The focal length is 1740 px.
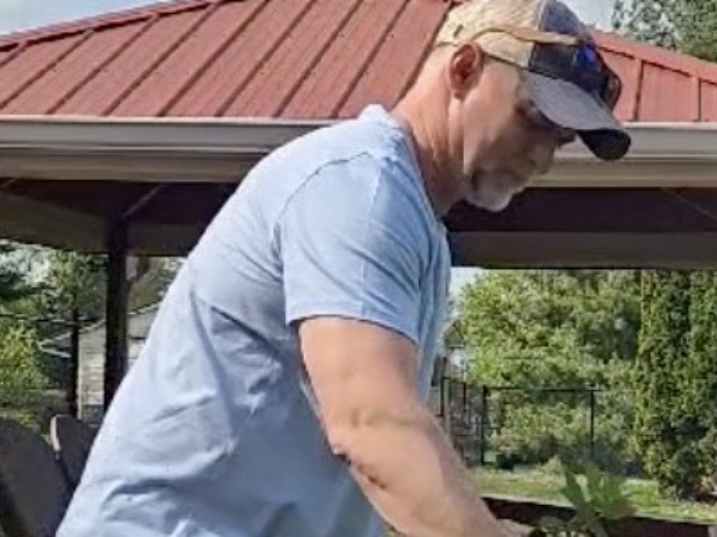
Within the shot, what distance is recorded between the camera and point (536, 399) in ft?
68.9

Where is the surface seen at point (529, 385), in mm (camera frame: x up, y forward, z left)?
(-1466, 21830, -2142)

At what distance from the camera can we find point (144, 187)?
8544 mm

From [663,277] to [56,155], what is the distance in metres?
11.4

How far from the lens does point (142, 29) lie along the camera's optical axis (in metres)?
7.06

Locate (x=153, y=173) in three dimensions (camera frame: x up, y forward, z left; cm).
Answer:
(33, 600, 71)

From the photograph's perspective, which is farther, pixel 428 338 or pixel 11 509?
pixel 11 509

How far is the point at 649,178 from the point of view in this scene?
578 centimetres

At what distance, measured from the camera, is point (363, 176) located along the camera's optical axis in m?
1.58

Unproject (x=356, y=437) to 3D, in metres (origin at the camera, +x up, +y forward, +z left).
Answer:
(-0.14, 1.43, 0.00)

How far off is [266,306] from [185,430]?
15 cm

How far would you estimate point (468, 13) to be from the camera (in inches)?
66.7

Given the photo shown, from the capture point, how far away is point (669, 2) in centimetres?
3431

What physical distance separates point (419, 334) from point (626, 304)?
68.6 ft

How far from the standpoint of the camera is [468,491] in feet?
4.64

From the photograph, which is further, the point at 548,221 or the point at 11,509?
the point at 548,221

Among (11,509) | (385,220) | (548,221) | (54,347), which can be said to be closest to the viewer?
(385,220)

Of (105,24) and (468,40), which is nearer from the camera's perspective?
(468,40)

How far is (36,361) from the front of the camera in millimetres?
18709

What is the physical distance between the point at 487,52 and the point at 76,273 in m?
24.4

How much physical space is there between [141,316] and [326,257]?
1118 inches

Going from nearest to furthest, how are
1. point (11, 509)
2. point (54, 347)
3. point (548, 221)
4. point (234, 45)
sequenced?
point (11, 509) < point (234, 45) < point (548, 221) < point (54, 347)

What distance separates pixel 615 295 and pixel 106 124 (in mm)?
17121
